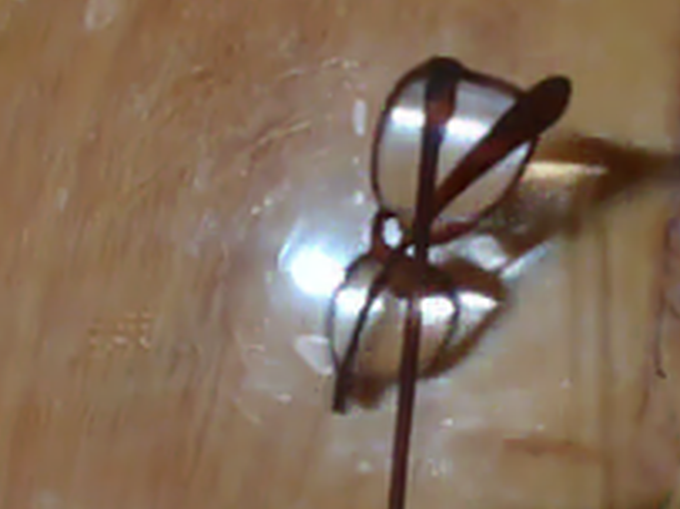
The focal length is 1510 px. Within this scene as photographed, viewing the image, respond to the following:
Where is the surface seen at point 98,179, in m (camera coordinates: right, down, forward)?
(-0.061, -0.019, 0.384)

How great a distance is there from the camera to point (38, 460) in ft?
1.261

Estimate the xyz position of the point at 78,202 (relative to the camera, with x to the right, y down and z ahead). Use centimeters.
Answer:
(-6.7, -1.4, 38.5)

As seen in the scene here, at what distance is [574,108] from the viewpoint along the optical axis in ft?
1.197

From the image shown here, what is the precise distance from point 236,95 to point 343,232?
0.044m

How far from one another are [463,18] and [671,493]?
0.396 ft

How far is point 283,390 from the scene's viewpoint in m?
0.374

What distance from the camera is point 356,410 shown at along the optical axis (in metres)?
0.371

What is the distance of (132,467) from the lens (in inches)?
14.95

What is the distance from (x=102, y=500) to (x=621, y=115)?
15.7 centimetres

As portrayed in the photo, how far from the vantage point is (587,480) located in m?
0.361

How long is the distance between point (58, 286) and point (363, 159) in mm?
85

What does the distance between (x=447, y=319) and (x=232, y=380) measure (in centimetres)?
5.5

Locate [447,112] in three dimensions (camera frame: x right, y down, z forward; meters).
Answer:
(0.025, -0.033, 0.364)

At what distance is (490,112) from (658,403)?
0.077 metres

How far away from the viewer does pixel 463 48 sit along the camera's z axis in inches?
14.56

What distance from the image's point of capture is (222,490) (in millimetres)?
376

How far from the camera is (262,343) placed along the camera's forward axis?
1.232 feet
